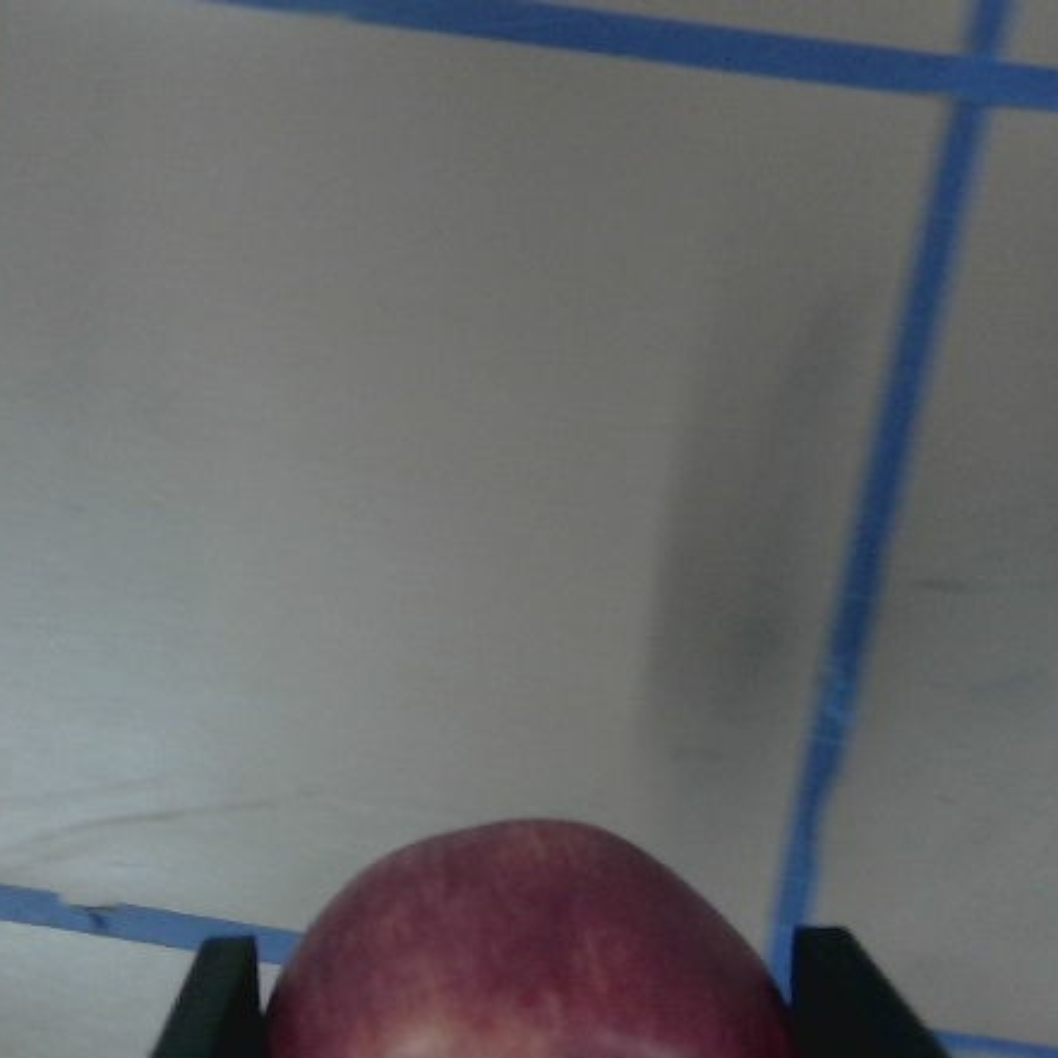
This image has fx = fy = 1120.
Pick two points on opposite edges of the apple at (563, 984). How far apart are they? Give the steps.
Actual size ~ 6.0 cm
Edge pixels: (277, 984), (773, 984)
Size in pixels = 773 - 277 = 496 px
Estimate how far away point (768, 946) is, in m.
0.29
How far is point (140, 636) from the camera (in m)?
0.29
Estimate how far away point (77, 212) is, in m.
0.28
